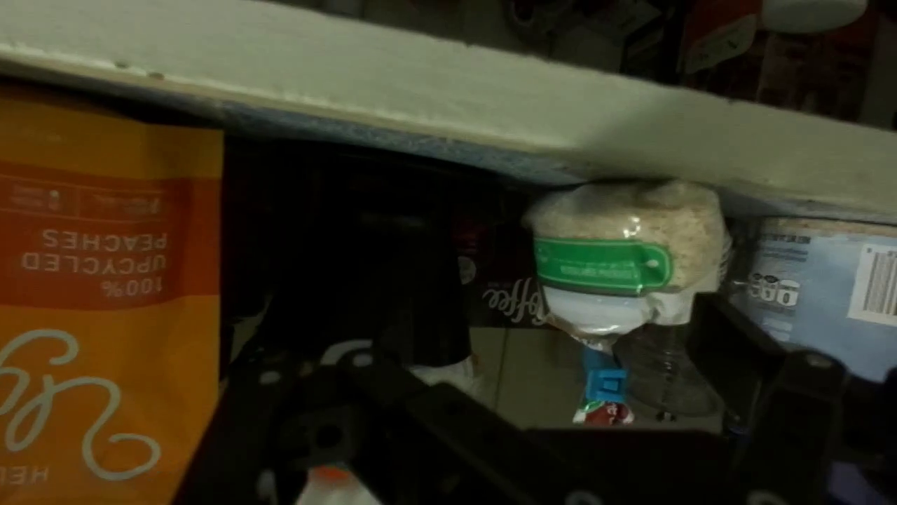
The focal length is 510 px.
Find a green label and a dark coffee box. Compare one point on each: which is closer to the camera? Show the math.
Green label: at (603, 266), depth ≈ 18.5 cm
Dark coffee box: at (505, 301), depth ≈ 31.3 cm
Depths: 18.5 < 31.3
Closer to the camera: green label
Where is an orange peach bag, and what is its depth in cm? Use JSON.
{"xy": [104, 301], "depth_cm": 16.5}
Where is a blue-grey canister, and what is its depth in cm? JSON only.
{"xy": [826, 287], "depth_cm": 22.6}
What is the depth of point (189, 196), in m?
0.178
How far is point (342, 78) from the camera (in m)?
0.124
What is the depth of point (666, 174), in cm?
15.9
